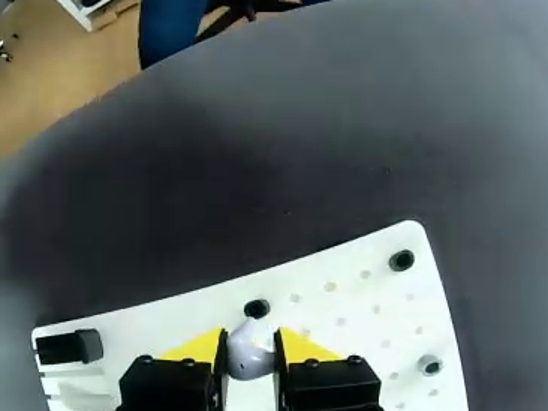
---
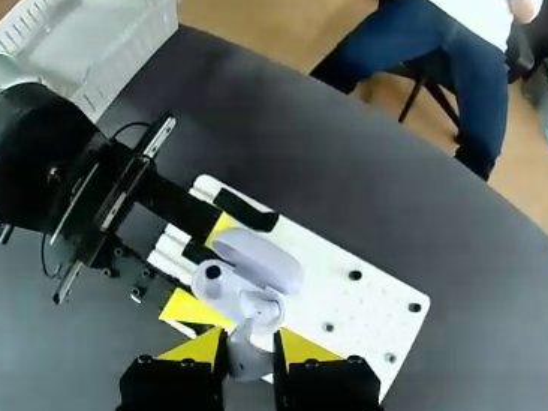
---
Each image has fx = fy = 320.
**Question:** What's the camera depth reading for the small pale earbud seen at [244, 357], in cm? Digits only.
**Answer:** 10.4

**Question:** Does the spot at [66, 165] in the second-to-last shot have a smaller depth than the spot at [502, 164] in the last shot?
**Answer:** yes

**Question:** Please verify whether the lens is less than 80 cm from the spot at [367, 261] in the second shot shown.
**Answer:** yes

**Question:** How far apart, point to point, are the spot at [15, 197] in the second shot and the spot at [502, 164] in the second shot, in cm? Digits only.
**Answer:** 167.6

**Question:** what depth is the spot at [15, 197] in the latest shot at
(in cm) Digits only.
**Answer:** 11.0

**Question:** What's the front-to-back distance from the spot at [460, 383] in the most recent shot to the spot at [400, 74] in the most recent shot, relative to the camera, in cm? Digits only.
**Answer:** 91.4

